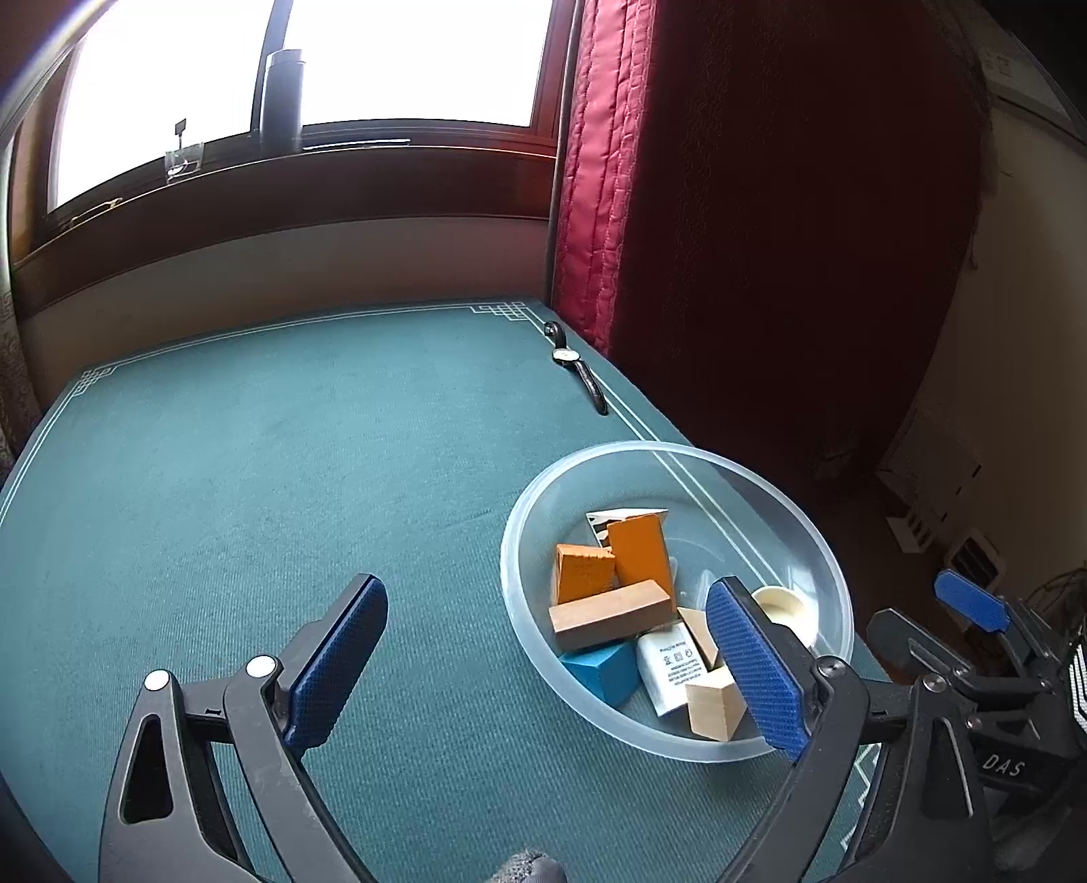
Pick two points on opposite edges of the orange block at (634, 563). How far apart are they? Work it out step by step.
Physical span ≈ 2.9 cm
Opposite edges: (616, 567), (667, 557)
Span in the image = sqrt((667 - 616)^2 + (567 - 557)^2) = 52 px
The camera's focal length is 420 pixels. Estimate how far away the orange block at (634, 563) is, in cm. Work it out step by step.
Distance from the camera = focal length * physical span / span in the image = 420 * 2.9 / 52 = 23.4 cm
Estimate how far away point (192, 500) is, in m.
0.23
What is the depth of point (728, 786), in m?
0.15
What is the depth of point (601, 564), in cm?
22.3
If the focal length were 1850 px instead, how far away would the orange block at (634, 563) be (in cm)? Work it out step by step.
Distance from the camera = focal length * physical span / span in the image = 1850 * 2.9 / 52 = 103.2 cm
